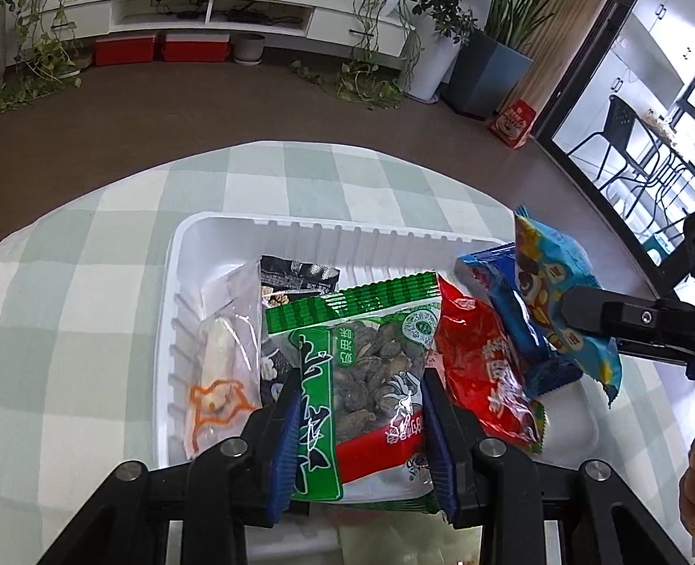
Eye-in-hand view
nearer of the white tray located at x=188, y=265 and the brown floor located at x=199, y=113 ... The white tray.
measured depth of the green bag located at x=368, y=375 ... 4.3 inches.
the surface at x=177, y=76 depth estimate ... 52.6 inches.
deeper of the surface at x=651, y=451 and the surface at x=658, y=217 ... The surface at x=658, y=217.
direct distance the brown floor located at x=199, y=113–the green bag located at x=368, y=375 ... 54.6 inches.
